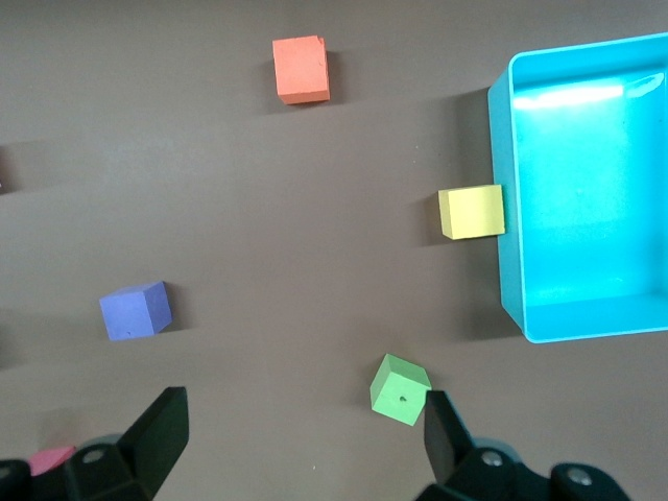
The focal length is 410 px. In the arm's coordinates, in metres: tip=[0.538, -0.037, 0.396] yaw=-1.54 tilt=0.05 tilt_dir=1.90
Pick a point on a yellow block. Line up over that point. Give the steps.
Yellow block: at (472, 211)
Going straight down, the gripper lands at: (340, 257)
Offset right in the picture ≈ 0.160 m
Offset up in the picture ≈ 0.065 m
Picture right, in the arm's axes = (cos(yaw), sin(yaw)) = (cos(-1.54), sin(-1.54)) = (0.031, -1.000)
Picture up, in the arm's axes = (-sin(yaw), cos(yaw)) = (1.000, 0.031)
Move = offset right · picture right + offset up · picture up = 0.160 · (0.031, -1.000) + 0.065 · (1.000, 0.031) = (0.070, -0.158) m
New position = tip + move = (0.538, -0.037) + (0.070, -0.158) = (0.608, -0.195) m
Length of the move = √(0.070² + (-0.158)²) = 0.173 m
Lined up to begin with (within 0.02 m)? 0.173 ≥ 0.02, so no
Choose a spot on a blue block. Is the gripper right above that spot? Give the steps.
Blue block: at (136, 312)
Going straight down, the gripper lands at: (340, 257)
Offset right in the picture ≈ -0.265 m
Offset up in the picture ≈ -0.064 m
Picture right, in the arm's axes = (cos(yaw), sin(yaw)) = (cos(-1.54), sin(-1.54)) = (0.031, -1.000)
Picture up, in the arm's axes = (-sin(yaw), cos(yaw)) = (1.000, 0.031)
Move = offset right · picture right + offset up · picture up = -0.265 · (0.031, -1.000) + (-0.064) · (1.000, 0.031) = (-0.072, 0.263) m
New position = tip + move = (0.538, -0.037) + (-0.072, 0.263) = (0.466, 0.226) m
Length of the move = √((-0.072)² + 0.263²) = 0.273 m
Lined up (within 0.02 m)? 0.273 ≥ 0.02, so no
